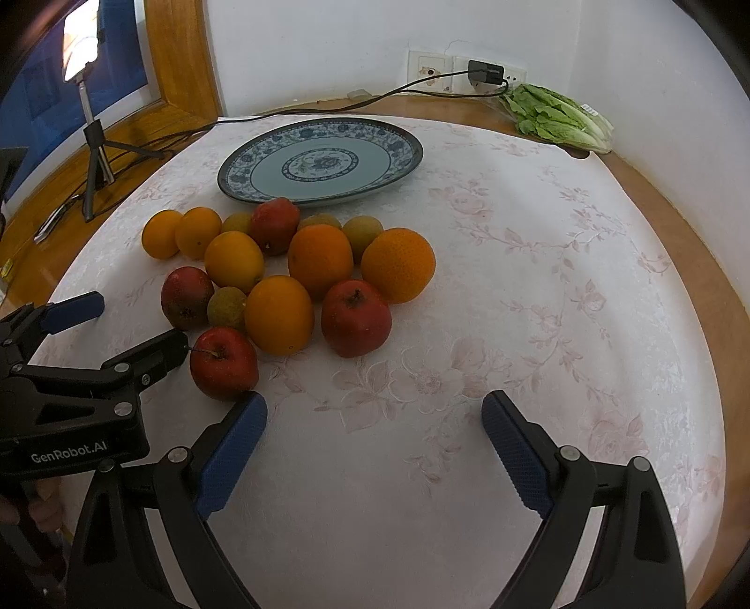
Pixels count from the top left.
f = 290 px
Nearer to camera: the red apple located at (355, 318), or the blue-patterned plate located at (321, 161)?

the red apple

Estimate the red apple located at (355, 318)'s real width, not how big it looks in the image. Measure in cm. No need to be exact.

3cm

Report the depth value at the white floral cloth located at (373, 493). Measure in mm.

96mm

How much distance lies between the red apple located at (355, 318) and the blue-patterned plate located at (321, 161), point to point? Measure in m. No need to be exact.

0.18m

